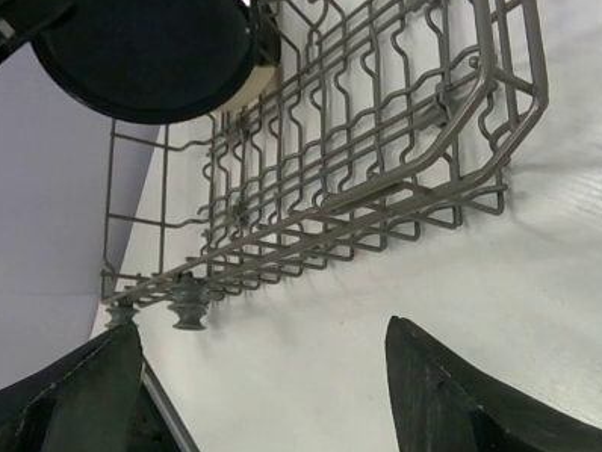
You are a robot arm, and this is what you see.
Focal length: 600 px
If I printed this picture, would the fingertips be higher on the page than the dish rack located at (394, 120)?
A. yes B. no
B.

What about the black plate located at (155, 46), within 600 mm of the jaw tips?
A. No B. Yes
B.

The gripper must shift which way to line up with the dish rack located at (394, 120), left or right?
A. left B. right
B.

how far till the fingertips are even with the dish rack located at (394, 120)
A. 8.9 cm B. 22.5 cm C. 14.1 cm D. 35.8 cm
B.

